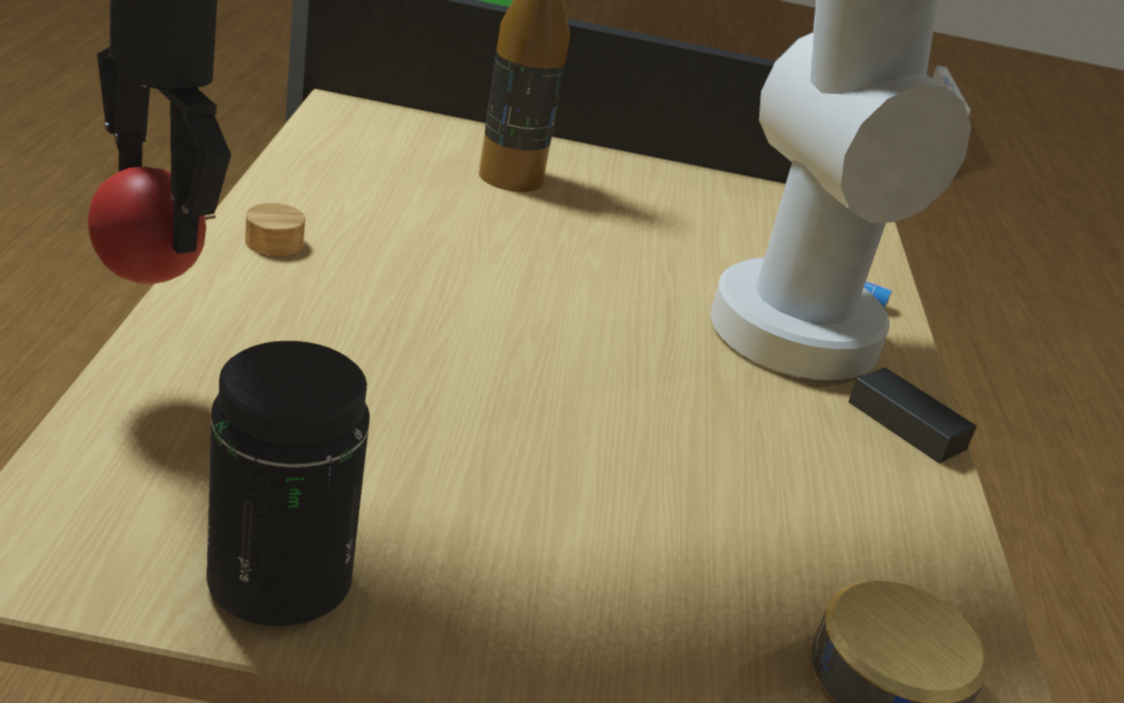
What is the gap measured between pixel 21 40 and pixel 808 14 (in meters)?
2.968

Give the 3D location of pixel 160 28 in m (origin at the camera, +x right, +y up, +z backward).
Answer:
(-0.202, 0.162, -0.616)

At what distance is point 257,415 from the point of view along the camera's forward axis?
21.21 inches

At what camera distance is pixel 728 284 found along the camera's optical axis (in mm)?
931

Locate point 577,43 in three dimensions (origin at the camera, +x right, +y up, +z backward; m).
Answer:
(0.015, 0.292, -1.165)

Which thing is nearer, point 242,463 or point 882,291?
point 242,463

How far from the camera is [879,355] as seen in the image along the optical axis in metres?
0.929

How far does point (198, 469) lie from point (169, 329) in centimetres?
15.0

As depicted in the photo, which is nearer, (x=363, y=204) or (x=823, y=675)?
(x=823, y=675)

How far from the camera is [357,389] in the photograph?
566 millimetres

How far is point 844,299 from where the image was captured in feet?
2.942

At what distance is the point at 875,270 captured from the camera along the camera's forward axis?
42.60 inches

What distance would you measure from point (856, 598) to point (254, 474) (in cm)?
31.8

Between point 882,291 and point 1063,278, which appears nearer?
point 882,291

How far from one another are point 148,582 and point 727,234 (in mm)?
633

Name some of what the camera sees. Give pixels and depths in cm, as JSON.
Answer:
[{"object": "box", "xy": [912, 415], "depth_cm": 84.2}, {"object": "cylinder", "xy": [275, 229], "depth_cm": 90.5}]

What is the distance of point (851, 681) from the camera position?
0.611 m

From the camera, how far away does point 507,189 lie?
1088 millimetres
